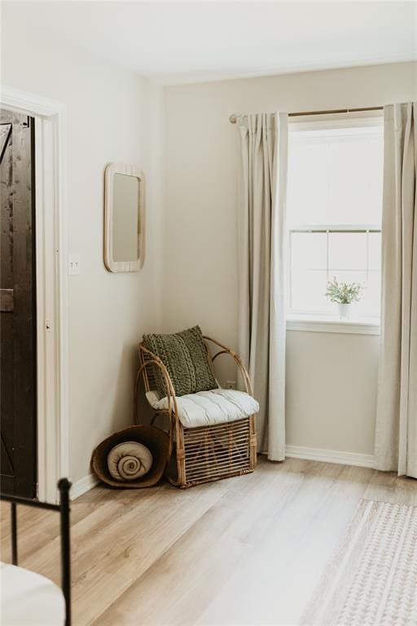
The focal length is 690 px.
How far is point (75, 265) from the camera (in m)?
3.906
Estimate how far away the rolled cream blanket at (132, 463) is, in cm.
411.3
